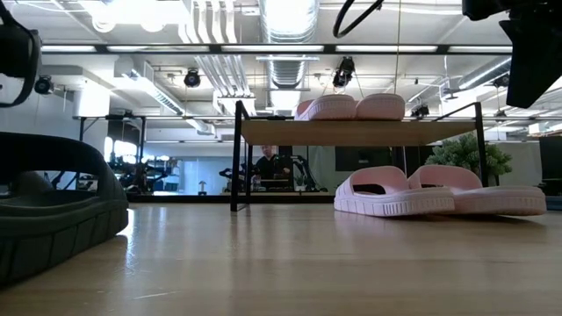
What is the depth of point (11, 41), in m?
0.224
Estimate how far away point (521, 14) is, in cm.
24.3
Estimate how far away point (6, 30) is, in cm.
24.3
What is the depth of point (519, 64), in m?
0.263
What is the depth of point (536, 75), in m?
0.257
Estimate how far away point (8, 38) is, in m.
0.226
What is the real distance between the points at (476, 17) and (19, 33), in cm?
45.7
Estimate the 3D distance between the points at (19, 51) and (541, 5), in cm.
42.1
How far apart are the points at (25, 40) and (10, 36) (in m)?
0.011
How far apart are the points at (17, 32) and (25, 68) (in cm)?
3.5
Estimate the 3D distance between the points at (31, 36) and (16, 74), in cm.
3.8
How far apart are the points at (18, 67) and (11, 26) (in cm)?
6.5
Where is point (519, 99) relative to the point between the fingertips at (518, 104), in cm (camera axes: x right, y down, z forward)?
-1.6, 0.0, -2.0
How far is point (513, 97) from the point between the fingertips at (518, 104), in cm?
2.5
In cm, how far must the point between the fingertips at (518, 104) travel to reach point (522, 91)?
2.9
